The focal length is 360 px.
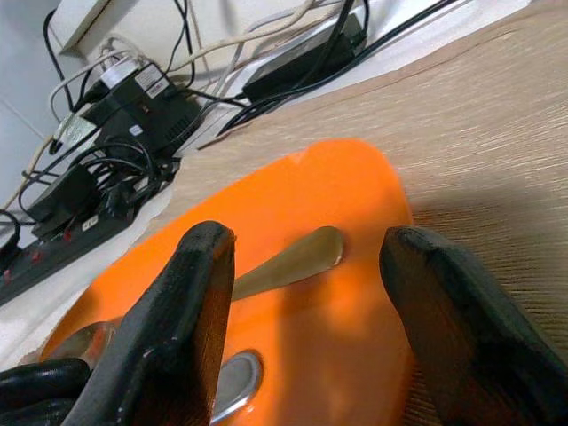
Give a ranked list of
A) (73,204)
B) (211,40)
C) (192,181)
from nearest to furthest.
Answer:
(192,181) → (73,204) → (211,40)

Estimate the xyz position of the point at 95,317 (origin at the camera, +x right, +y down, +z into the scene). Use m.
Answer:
(-0.130, 0.075, 0.240)

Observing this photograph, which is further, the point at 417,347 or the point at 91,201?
the point at 91,201

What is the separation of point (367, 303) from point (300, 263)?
0.04 metres

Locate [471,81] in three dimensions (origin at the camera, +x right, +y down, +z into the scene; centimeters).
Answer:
(9.9, -6.7, 18.7)

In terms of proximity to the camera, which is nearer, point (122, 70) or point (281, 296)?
point (281, 296)

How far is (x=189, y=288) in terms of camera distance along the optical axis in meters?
0.07

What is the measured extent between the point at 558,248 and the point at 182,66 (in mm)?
493

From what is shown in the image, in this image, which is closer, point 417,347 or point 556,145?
point 417,347

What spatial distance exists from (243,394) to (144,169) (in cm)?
35.1

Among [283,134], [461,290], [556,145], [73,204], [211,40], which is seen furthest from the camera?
[211,40]

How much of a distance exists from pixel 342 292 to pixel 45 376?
0.16 m

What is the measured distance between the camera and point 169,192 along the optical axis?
0.38 metres

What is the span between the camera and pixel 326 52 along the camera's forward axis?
0.33 m

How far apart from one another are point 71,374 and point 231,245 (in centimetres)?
14.6

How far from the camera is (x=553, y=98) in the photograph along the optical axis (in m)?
0.14

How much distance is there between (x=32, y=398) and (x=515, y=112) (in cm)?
25.8

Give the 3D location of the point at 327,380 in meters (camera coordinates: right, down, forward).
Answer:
(0.013, 0.053, 0.109)

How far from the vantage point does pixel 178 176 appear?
357 millimetres

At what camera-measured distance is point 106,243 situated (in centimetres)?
38.3

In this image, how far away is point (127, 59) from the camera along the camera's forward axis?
46.7 centimetres

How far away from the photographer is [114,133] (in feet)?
1.61

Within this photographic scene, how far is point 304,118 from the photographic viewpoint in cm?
29.3
